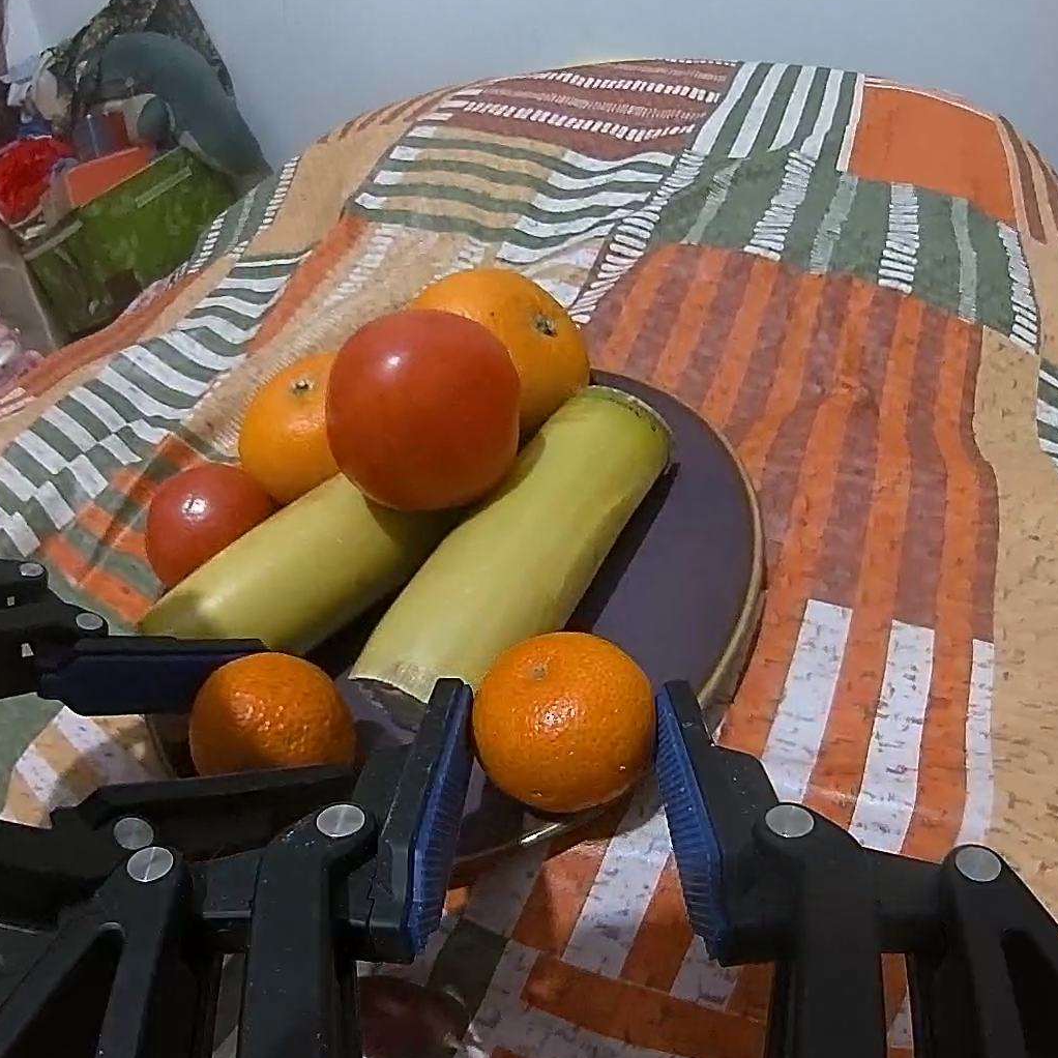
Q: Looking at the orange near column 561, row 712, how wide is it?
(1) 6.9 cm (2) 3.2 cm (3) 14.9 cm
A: 2
